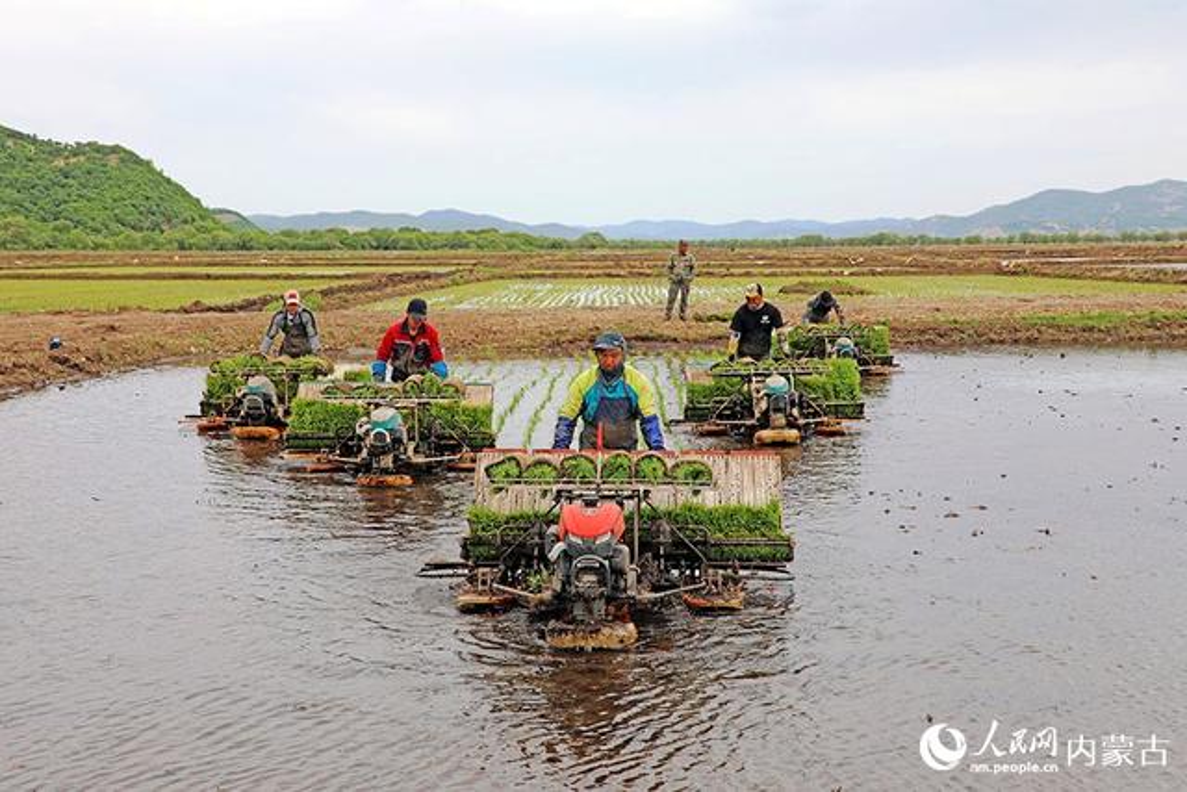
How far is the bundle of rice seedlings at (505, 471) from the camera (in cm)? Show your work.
Edge pixels: (484, 469), (522, 469)
Physical span ≈ 30.5 cm
Span in the image = 522 - 484 = 38 px
Focal length ≈ 1380 px
Distance = focal length · physical span / span in the image = 1380 · 30.5 / 38 = 1107.6 cm
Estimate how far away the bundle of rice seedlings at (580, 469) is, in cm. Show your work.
Edge pixels: (559, 468), (596, 468)
Physical span ≈ 29.7 cm
Span in the image = 596 - 559 = 37 px
Distance = focal length · physical span / span in the image = 1380 · 29.7 / 37 = 1107.7 cm
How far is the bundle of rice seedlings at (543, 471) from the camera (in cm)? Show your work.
Edge pixels: (522, 474), (559, 474)
Physical span ≈ 29.2 cm
Span in the image = 559 - 522 = 37 px
Distance = focal length · physical span / span in the image = 1380 · 29.2 / 37 = 1089.1 cm
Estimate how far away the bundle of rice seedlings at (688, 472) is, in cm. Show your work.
Edge pixels: (669, 472), (712, 472)
Physical span ≈ 34.4 cm
Span in the image = 712 - 669 = 43 px
Distance = focal length · physical span / span in the image = 1380 · 34.4 / 43 = 1104.0 cm
